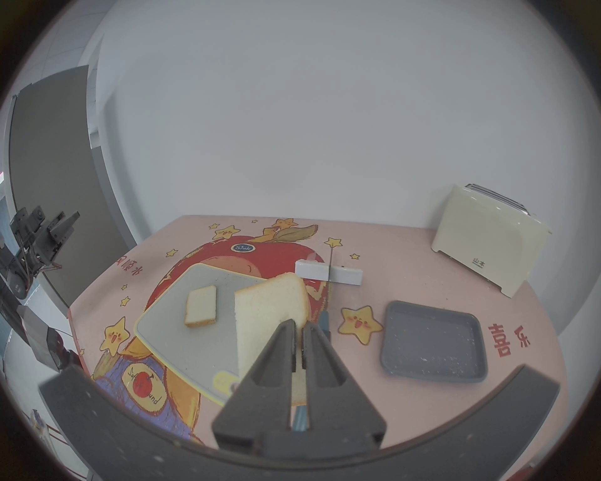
Question: Say whether the spot at (165, 258) sits closer to the lens than the spot at (233, 347) does. (Y/N)
Answer: N

Question: I need to know which of the spot at (196, 149) and the spot at (187, 210) is farther from the camera.
Answer: spot at (187, 210)

Question: What depth does the camera see the spot at (243, 255) at in m? Digits only.
Answer: 0.358

Question: Which has the lower depth value, the spot at (188, 332) or the spot at (381, 102)?
Answer: spot at (188, 332)

